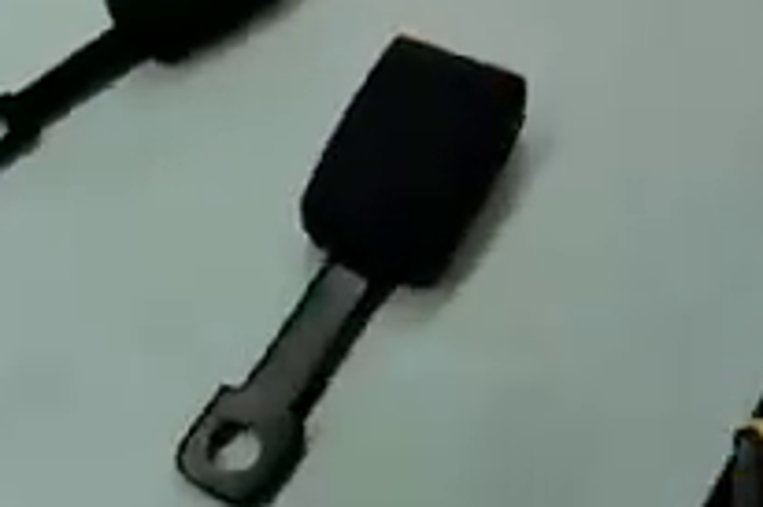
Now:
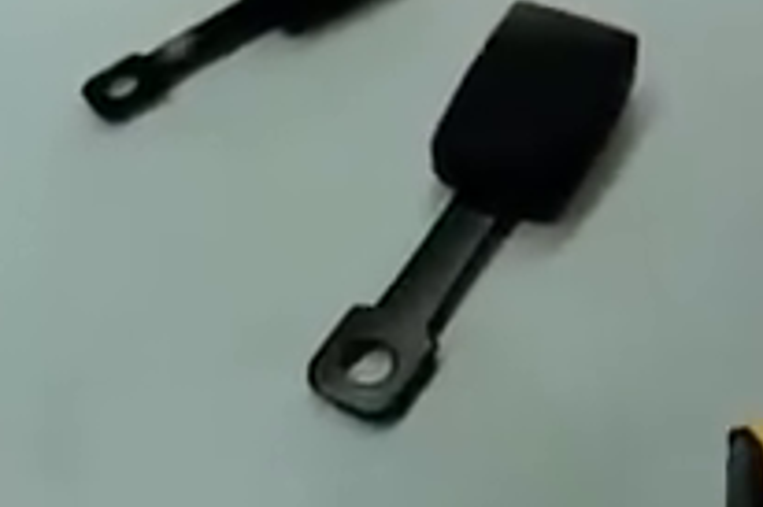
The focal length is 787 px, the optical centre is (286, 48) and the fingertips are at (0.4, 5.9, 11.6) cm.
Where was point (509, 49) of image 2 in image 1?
[384, 95]
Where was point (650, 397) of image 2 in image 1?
[534, 465]
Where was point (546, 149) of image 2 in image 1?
[421, 211]
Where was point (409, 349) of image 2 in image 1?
[276, 433]
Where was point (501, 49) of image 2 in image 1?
[377, 95]
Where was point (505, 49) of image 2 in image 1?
[381, 95]
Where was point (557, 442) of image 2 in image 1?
out of view
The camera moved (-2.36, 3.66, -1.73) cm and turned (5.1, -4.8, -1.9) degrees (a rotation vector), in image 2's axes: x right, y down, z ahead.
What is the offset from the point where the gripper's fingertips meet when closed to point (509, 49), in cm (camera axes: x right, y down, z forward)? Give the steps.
In image 1: (384, 95)
Lens distortion: small
Corrected for the turn = (384, 95) rotated by (-5.1, 4.8, 1.9) degrees = (450, 171)
Shift in y = 171 - 49 = 122 px
Pixels from centre = 171 - 48 = 123 px
Depth = (focal length * move down - pixels from centre * move ahead) / shift = (787 * 3.66 - 123 * (-1.73)) / 122 = (2880.42 - (-212.79)) / 122 = 3093.21 / 122 = 25.4 cm
Right of the camera: about 7.4 cm
Down from the camera: about 0.0 cm
Offset = (right, down, depth) - fingertips = (7.4, 0.0, 25.4) - (0.4, 5.9, 11.6) = (7.0, -5.9, 13.8) cm
Would closing now pinch that exact spot? no
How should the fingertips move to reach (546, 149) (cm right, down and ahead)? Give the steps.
In image 1: (421, 211)
Lens distortion: small
Corrected for the turn = (421, 211) rotated by (-5.1, 4.8, 1.9) degrees = (487, 295)
Shift in y = 295 - 149 = 146 px
Pixels from centre = 295 - 48 = 247 px
Depth = (focal length * move down - pixels from centre * move ahead) / shift = (787 * 3.66 - 247 * (-1.73)) / 146 = (2880.42 - (-427.31)) / 146 = 3307.73 / 146 = 22.7 cm
Right of the camera: about 7.8 cm
Down from the camera: about 3.0 cm
Offset = (right, down, depth) - fingertips = (7.8, 3.0, 22.7) - (0.4, 5.9, 11.6) = (7.4, -2.9, 11.1) cm
Would closing now pinch that exact spot? no
